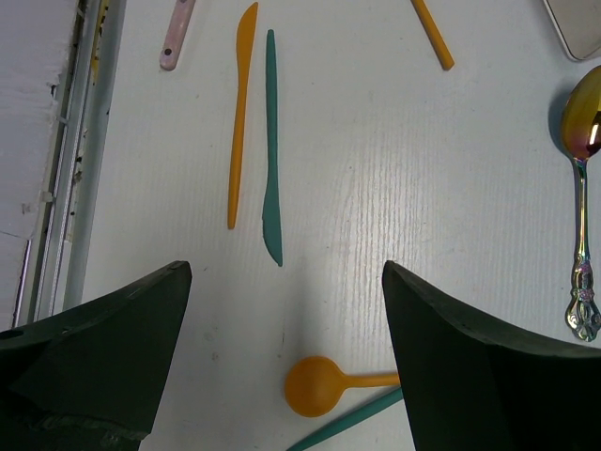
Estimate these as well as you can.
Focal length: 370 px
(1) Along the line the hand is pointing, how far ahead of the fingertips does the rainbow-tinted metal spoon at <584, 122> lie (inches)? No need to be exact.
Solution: Along where the gripper points, the separation between its tips and the rainbow-tinted metal spoon at <584, 122> is 6 in.
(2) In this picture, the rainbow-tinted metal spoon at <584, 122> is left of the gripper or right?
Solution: Horizontally, the rainbow-tinted metal spoon at <584, 122> is offset from the gripper to the right.
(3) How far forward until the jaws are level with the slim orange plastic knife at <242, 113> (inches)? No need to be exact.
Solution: In the pointing direction, the distance still to close between the jaws and the slim orange plastic knife at <242, 113> is 7 in.
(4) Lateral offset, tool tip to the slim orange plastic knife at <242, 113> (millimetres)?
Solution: Compared with the fingertips, the slim orange plastic knife at <242, 113> sits off to the side by 41 mm left.
